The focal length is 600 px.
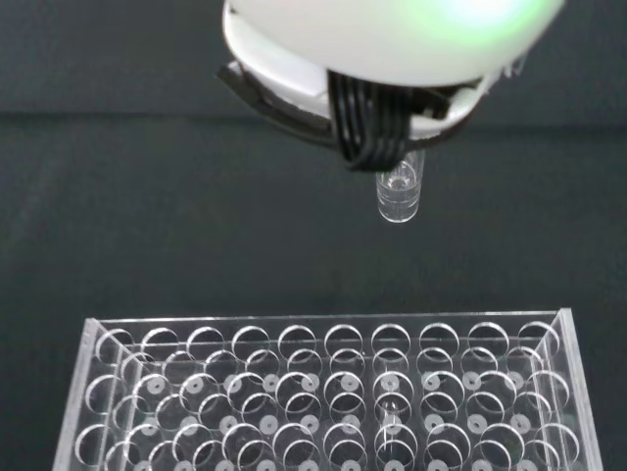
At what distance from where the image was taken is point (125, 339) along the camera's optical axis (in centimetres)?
35.9

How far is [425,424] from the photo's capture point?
0.350 metres

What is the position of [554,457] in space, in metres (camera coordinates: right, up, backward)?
(0.131, -0.122, -0.332)

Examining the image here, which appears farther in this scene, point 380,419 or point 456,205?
point 456,205

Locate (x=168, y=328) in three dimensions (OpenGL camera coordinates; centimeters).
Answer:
(-9.4, -5.9, -38.6)

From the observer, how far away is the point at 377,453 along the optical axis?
34.5cm

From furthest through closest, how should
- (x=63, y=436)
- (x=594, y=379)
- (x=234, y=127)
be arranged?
(x=234, y=127) > (x=594, y=379) > (x=63, y=436)

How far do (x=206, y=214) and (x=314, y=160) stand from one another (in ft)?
0.304

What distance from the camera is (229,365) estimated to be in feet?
1.239

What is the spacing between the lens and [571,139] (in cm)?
44.9

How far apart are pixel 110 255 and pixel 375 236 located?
0.629 ft

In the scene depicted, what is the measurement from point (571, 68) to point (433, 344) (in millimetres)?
265

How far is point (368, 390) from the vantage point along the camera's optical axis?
0.362m

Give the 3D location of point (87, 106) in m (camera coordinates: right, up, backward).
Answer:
(-0.194, 0.110, -0.512)

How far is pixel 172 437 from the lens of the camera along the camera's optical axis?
35.9cm

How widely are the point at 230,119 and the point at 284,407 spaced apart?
0.242 metres

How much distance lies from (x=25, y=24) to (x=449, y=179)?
1.404 ft

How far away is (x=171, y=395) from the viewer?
1.216ft

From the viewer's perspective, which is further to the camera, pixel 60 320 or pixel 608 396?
pixel 60 320

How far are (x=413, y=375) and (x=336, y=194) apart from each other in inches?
5.77

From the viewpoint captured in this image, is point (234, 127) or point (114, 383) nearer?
point (114, 383)

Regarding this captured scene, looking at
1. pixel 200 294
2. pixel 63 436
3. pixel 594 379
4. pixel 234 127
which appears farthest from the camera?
pixel 234 127

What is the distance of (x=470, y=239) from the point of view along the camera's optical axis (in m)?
0.414
